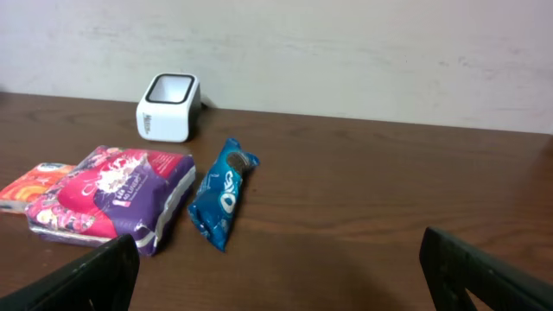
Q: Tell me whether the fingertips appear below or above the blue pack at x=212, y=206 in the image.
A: below
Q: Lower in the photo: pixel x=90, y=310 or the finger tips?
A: pixel x=90, y=310
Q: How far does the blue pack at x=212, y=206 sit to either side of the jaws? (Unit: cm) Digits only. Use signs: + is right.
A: -6.8
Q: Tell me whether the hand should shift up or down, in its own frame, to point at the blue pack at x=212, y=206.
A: down
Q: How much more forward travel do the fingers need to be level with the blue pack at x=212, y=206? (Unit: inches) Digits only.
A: 7.1
